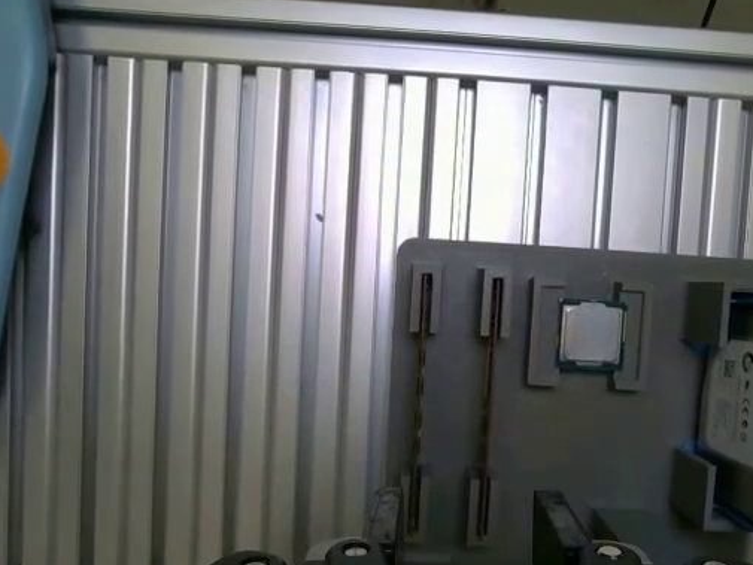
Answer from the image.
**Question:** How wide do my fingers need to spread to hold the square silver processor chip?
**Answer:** about 3.4 centimeters

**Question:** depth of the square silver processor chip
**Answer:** about 30.9 centimeters

